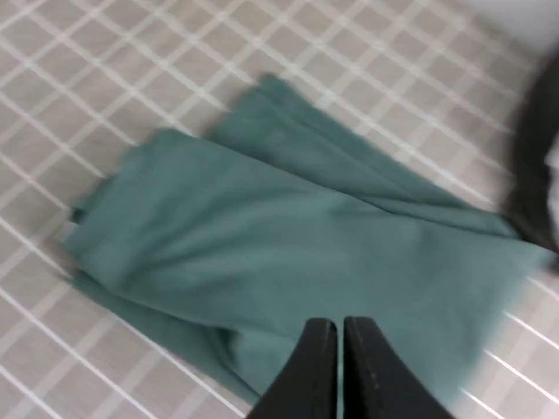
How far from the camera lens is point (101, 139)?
48.8cm

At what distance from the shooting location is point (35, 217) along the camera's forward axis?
1.493ft

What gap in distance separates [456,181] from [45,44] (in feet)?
1.351

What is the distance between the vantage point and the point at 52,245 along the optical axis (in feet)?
1.463

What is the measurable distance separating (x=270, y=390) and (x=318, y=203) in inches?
14.45

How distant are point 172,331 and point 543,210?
0.331 meters

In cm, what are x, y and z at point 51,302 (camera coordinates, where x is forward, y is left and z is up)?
(42.7, 17.6, -7.3)

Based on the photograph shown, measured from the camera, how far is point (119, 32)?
0.536 m

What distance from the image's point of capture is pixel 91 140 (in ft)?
1.599

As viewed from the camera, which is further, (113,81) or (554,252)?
(113,81)

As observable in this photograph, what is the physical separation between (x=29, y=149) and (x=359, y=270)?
30.2cm

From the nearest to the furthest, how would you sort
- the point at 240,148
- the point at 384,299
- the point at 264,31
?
the point at 384,299 < the point at 240,148 < the point at 264,31

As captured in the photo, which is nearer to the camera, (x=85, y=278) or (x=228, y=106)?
(x=85, y=278)

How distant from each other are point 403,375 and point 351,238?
0.353 meters

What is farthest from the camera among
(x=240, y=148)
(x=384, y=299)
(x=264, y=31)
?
(x=264, y=31)

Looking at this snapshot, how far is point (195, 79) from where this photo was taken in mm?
522

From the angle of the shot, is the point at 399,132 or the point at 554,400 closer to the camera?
the point at 554,400

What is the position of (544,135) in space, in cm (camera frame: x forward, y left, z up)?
(45.5, -23.5, 6.6)

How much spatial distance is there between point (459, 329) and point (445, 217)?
0.304ft

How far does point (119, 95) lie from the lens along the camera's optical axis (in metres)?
0.508

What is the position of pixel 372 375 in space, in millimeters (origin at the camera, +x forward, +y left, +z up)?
(86, -16, -28)

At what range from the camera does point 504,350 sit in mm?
435

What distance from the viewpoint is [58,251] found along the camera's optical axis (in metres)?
0.444
